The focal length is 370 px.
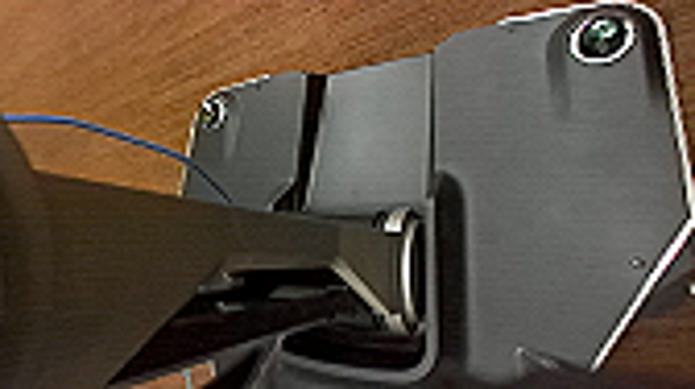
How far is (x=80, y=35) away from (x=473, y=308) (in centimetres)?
145.7

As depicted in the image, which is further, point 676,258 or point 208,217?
point 676,258

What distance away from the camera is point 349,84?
57.6 centimetres

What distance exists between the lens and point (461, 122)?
43.7 cm

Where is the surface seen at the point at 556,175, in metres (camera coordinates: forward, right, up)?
(0.386, 0.216, 0.019)

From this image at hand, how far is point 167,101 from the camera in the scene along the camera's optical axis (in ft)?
3.428

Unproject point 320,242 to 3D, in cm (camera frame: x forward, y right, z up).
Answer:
(25.5, -1.8, -3.3)

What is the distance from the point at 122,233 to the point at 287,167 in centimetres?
40.9

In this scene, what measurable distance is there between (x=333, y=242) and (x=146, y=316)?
0.491ft

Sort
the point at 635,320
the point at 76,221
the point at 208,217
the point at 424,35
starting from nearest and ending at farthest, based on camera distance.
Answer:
the point at 76,221
the point at 208,217
the point at 635,320
the point at 424,35

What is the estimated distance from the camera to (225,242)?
0.563ft

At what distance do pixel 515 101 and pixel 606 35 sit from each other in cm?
10.2

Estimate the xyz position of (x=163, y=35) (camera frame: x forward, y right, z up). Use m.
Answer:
(1.048, -0.514, 0.448)

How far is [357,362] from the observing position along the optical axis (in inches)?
15.51

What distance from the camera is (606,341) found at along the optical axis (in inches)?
13.07

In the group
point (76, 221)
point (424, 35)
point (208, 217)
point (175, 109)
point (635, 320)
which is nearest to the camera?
point (76, 221)

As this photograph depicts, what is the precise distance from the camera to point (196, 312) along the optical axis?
7.76 inches

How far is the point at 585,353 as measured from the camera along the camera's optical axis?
0.338 m

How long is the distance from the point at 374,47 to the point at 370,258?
0.565 meters

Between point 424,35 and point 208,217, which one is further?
point 424,35

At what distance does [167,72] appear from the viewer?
3.433 ft

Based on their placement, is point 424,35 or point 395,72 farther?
point 424,35

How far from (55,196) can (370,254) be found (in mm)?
225
